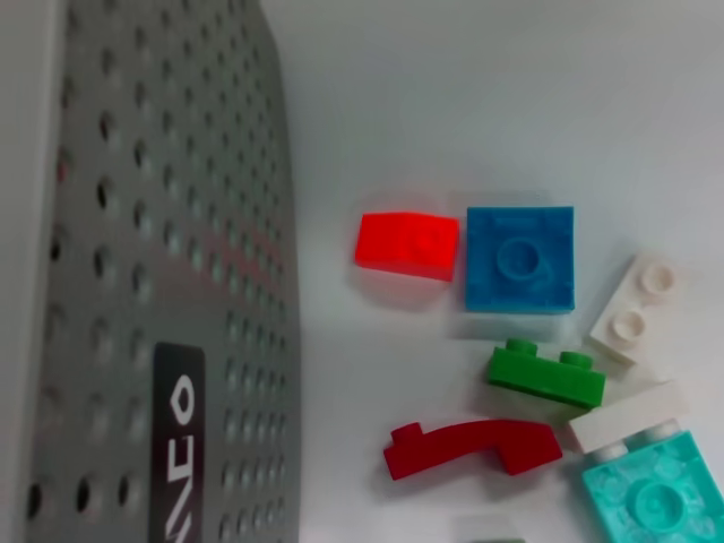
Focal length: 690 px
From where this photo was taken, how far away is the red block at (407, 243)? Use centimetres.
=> roughly 21 cm
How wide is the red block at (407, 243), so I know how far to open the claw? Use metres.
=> roughly 0.02 m
